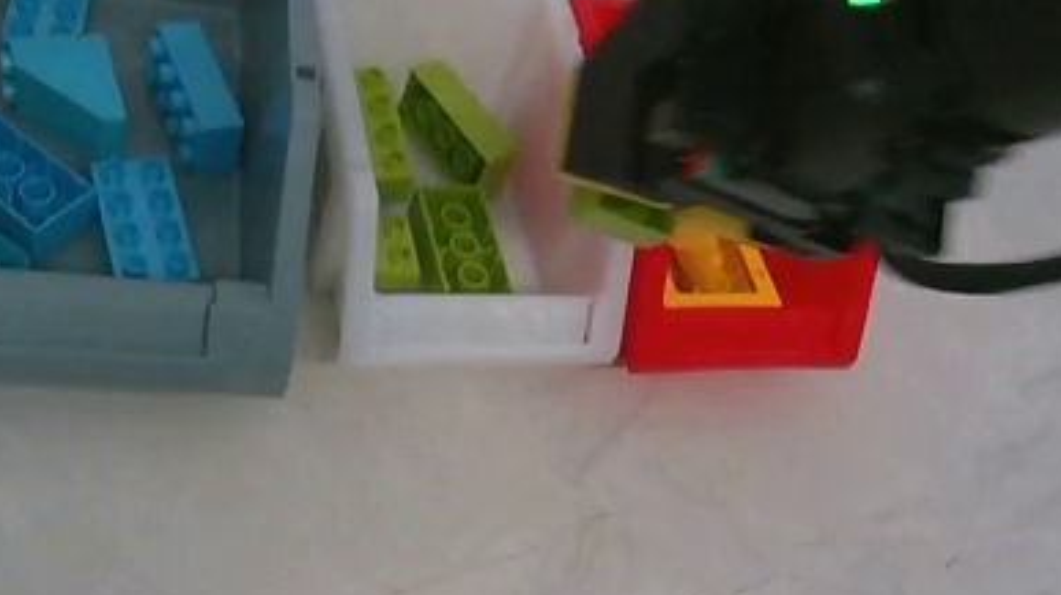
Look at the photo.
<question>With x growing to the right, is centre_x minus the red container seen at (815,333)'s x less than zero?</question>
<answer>Yes.</answer>
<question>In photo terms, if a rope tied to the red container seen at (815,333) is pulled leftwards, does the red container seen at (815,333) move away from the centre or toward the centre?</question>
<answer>Toward the centre.</answer>
